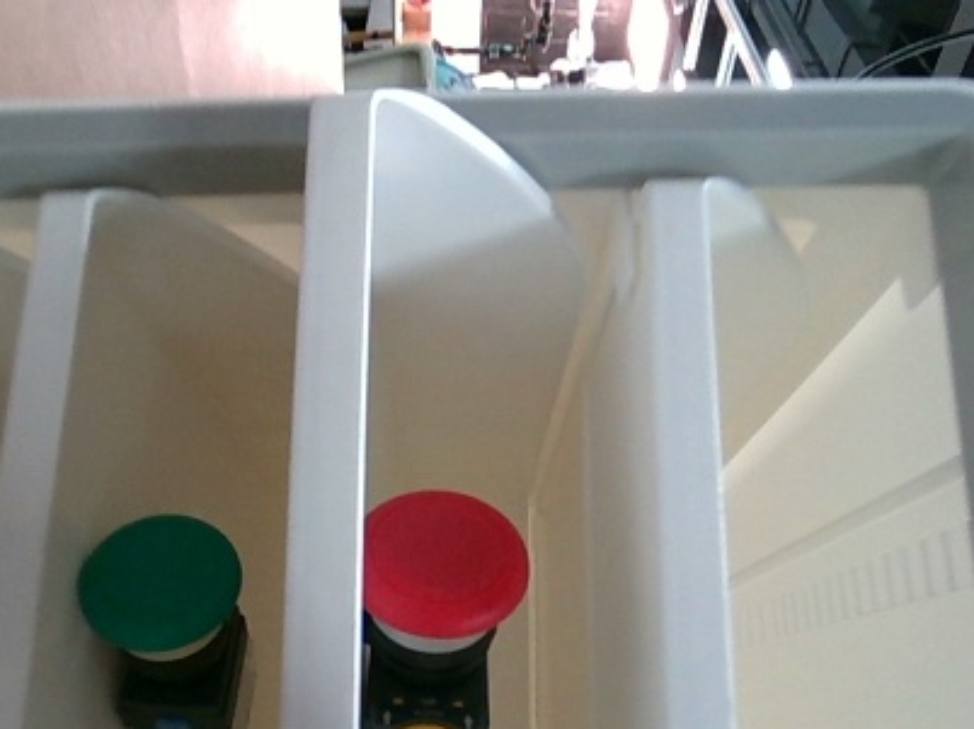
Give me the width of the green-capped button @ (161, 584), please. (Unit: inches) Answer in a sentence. The span of the green-capped button @ (161, 584) from edge to edge is 1.5 inches.
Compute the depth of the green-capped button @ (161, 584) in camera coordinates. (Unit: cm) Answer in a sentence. The estimated depth of the green-capped button @ (161, 584) from the camera is 21.9 centimetres.
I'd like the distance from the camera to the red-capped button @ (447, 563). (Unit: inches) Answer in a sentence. Looking through the camera, the red-capped button @ (447, 563) is about 8.2 inches away.
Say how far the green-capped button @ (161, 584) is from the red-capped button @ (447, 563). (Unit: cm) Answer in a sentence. A straight line from the green-capped button @ (161, 584) to the red-capped button @ (447, 563) would be 6.7 centimetres long.
